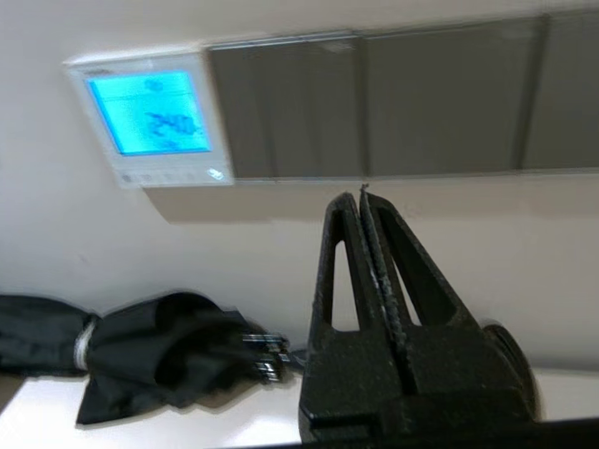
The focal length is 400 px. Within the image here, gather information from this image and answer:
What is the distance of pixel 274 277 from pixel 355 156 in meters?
0.14

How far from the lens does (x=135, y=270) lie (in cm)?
35.5

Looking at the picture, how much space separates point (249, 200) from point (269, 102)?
0.266 feet

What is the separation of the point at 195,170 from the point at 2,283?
0.29m

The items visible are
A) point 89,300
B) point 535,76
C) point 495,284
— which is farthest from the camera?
point 89,300

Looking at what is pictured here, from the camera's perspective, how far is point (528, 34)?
183 mm

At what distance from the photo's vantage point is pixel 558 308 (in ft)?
0.94

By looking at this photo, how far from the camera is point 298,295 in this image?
0.33 metres

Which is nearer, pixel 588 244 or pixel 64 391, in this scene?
pixel 588 244

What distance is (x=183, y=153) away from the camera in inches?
9.93

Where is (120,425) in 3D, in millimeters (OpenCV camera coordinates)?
(-147, 165, 327)

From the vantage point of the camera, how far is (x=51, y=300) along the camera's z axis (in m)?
0.39

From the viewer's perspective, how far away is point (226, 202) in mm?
291

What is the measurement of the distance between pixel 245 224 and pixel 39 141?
161 mm

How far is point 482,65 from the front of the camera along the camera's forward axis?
19.4 cm

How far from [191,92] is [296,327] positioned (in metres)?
0.22

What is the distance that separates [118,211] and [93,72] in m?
0.12

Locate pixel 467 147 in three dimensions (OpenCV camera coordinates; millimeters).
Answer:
(91, -42, 217)

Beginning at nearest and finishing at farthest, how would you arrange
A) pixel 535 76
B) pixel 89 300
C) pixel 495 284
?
pixel 535 76, pixel 495 284, pixel 89 300

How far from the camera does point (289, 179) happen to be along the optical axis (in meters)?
0.25

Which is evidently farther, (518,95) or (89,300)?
(89,300)

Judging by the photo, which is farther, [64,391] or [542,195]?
[64,391]

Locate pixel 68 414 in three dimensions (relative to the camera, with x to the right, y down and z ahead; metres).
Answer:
(-0.198, 0.163, 0.342)
